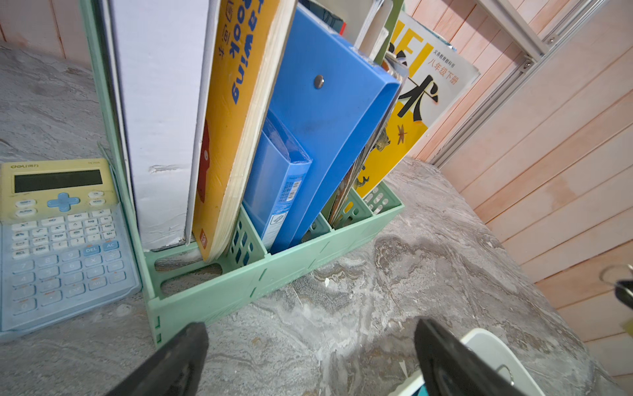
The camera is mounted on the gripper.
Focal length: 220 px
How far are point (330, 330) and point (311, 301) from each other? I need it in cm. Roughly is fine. 4 cm
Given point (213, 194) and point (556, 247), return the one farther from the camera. point (556, 247)
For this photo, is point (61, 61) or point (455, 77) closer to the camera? point (455, 77)
